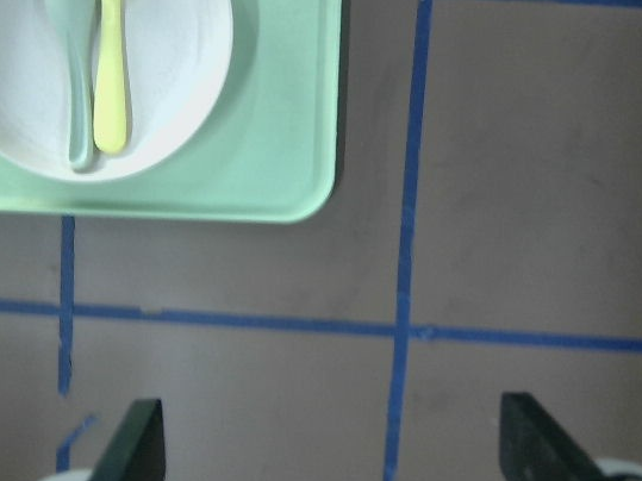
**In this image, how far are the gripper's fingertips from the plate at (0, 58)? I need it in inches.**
13.7

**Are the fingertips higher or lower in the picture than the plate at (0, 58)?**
lower

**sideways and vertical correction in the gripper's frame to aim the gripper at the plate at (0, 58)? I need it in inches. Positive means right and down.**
[-8.4, -5.5]

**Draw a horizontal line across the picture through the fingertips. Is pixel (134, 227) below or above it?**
above

